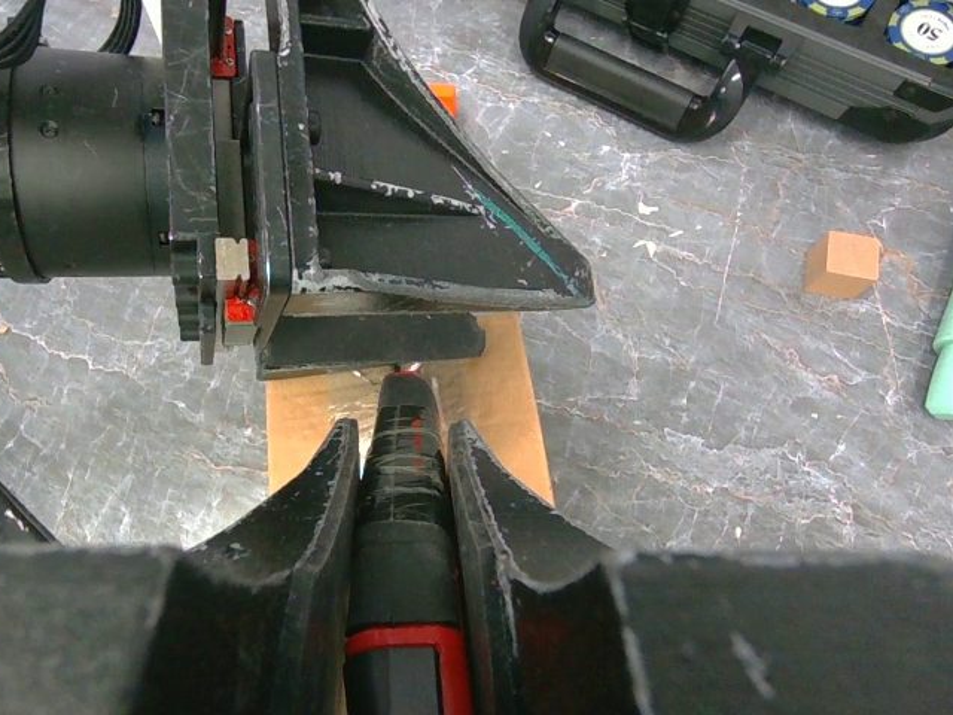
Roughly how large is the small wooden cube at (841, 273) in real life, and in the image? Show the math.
Actual size ≈ 3.4 cm
Opposite edges: (839, 297), (845, 232)
Apparent size = √((845 - 839)² + (297 - 232)²) = 65 px
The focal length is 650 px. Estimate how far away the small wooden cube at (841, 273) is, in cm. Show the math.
Distance from the camera = focal length · actual size / apparent size = 650 · 3.4 / 65 = 34.0 cm
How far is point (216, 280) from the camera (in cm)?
13.5
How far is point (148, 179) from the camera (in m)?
0.15
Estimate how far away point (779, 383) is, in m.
0.34
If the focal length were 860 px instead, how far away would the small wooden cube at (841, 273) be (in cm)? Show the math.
Distance from the camera = focal length · actual size / apparent size = 860 · 3.4 / 65 = 45.0 cm
